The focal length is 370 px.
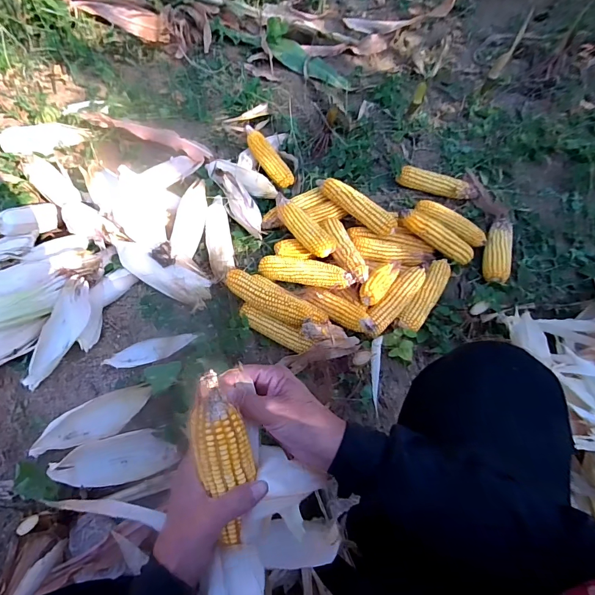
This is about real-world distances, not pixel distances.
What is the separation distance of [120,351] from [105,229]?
262mm

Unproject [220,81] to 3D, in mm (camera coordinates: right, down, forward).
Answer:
(-252, -679, 1169)

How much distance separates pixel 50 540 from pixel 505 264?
3.383 feet

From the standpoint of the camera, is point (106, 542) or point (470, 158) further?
point (470, 158)

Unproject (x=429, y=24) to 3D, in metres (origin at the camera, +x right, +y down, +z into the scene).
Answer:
(0.481, -1.027, 1.517)

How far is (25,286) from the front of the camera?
0.674 m

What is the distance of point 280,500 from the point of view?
0.337 meters

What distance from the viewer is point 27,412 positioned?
2.049 ft

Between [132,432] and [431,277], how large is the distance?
686 millimetres

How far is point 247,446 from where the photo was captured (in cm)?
32.7

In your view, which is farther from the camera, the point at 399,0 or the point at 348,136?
the point at 399,0

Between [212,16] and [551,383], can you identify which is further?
[212,16]

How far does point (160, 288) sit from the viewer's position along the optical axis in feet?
2.481

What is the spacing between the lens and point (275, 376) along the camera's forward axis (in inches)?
14.06

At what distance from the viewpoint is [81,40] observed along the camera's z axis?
1.195 m

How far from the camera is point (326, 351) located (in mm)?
717

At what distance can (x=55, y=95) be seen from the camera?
101.8cm

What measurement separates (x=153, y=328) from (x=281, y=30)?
42.82 inches

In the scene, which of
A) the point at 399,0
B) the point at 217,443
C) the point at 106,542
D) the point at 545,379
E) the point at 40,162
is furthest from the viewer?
the point at 399,0

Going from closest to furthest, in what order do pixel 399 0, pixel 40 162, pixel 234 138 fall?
pixel 40 162 → pixel 234 138 → pixel 399 0

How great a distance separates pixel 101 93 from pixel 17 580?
1.204m

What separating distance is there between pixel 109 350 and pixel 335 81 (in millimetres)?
1094

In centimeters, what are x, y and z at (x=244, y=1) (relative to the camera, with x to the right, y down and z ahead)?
(-19.1, -100.0, 127.5)
